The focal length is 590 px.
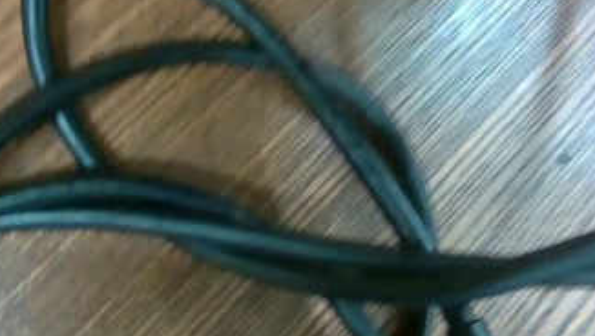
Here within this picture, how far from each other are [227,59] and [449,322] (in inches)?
3.11

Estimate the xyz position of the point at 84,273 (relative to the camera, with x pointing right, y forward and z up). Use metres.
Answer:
(-0.044, 0.118, -0.022)

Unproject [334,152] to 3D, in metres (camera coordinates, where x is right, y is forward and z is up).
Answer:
(0.008, 0.138, 0.004)

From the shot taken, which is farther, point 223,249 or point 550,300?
point 550,300

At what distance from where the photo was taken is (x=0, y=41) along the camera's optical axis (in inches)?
4.59

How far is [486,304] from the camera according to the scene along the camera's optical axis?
14.7 centimetres

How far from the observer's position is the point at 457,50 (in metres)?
0.15

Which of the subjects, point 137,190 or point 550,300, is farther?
point 550,300

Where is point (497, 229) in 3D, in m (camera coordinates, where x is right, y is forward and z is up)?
(0.049, 0.151, -0.015)

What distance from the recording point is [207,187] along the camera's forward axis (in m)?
0.13

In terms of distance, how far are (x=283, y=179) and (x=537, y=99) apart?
7.3 centimetres

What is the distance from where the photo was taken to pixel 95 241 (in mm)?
119

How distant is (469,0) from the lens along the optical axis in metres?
0.15

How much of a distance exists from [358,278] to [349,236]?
15mm

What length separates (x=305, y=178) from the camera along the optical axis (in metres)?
0.14

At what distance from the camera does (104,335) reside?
11.8 centimetres

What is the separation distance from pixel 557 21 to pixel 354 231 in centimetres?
8.1

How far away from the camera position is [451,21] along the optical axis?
0.15 metres

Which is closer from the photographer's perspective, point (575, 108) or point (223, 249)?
point (223, 249)

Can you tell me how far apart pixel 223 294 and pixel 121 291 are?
0.85 inches
